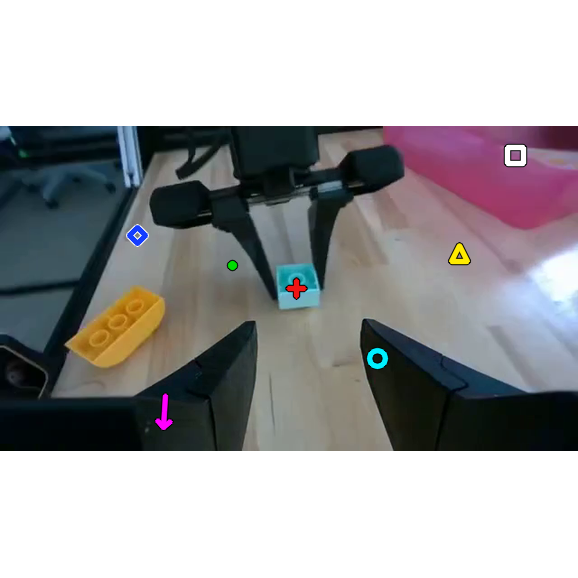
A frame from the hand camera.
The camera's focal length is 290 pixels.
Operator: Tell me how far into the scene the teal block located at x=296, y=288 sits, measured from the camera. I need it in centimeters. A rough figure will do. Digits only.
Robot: 23
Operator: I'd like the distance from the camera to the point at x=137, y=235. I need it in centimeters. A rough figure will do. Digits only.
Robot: 33
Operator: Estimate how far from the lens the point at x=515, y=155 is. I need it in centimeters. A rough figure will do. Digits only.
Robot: 26
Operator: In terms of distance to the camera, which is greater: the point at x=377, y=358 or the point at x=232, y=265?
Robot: point at x=232, y=265
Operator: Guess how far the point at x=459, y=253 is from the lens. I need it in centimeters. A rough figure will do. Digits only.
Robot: 28
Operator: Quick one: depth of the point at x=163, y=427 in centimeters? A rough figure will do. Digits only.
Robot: 4
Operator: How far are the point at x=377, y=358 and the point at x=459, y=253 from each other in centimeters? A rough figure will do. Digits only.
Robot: 24
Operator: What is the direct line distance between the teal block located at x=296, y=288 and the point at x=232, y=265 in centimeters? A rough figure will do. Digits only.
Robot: 9
